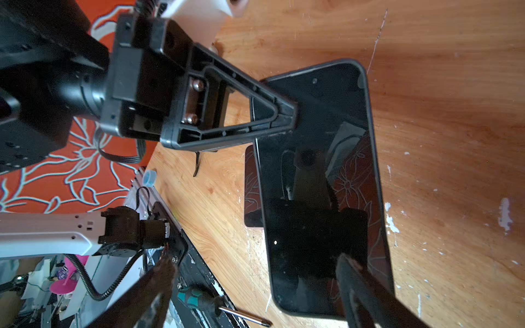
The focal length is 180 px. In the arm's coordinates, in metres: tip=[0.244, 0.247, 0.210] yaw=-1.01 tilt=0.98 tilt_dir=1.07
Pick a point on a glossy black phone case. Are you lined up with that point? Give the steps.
Glossy black phone case: at (312, 141)
Going straight down, the gripper lands at: (289, 257)
Gap right in the picture ~ 0.026 m
Gap up in the picture ~ 0.068 m
Picture right, in the arm's axes = (cos(yaw), sin(yaw)) = (cos(-1.01), sin(-1.01)) = (0.532, -0.847)
Picture up, in the arm's axes = (-sin(yaw), cos(yaw)) = (0.847, 0.532)
Move = gap right * picture right + gap up * picture up = 0.026 * (0.532, -0.847) + 0.068 * (0.847, 0.532) = (0.071, 0.014) m
New position = tip + move = (0.244, 0.247) + (0.071, 0.014) = (0.315, 0.261) m
Distance to move = sqrt(0.071**2 + 0.014**2) = 0.072 m
Lined up (within 0.02 m)? 0.072 >= 0.02, so no
